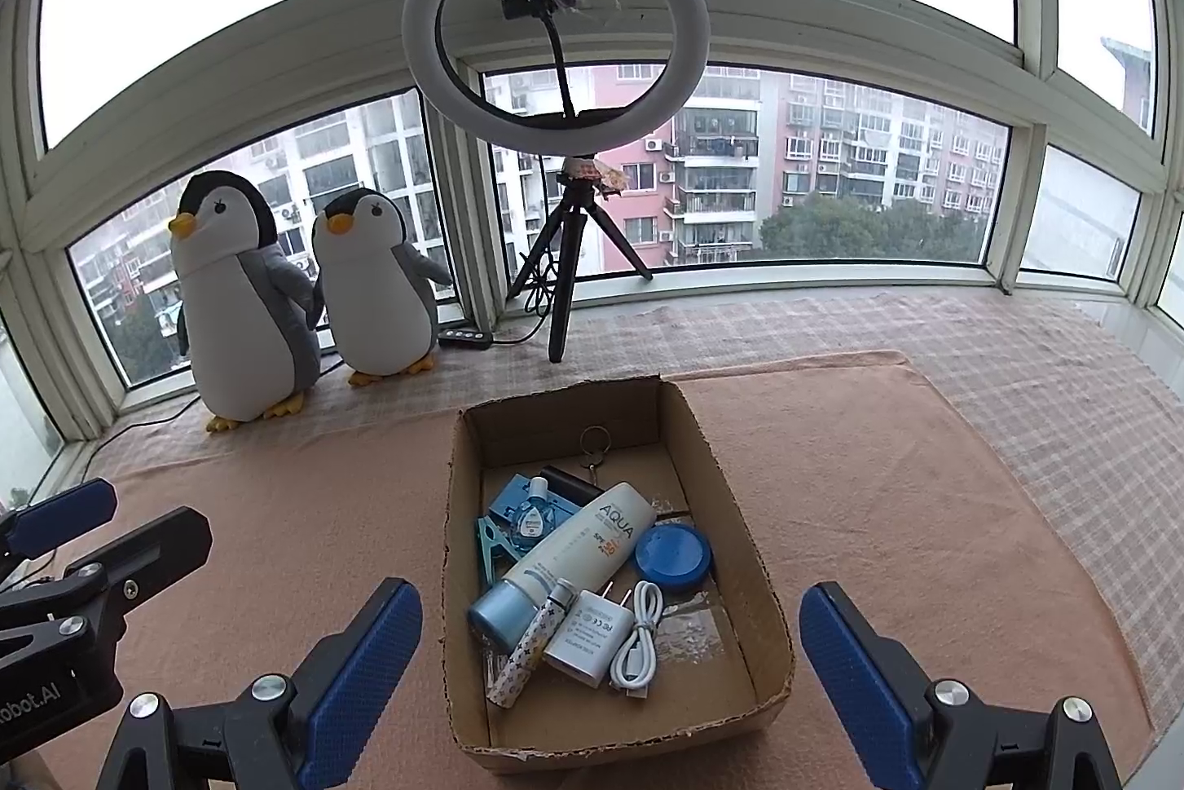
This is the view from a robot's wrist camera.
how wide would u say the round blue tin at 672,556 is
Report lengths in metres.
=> 0.051 metres
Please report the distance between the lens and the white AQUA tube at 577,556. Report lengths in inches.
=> 11.9 inches
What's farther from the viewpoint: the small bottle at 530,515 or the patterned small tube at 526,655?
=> the small bottle
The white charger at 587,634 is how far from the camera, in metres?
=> 0.265 metres
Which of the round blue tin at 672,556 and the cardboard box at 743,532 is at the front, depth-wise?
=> the cardboard box
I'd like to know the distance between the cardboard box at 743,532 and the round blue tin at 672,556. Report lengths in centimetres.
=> 5.9 centimetres
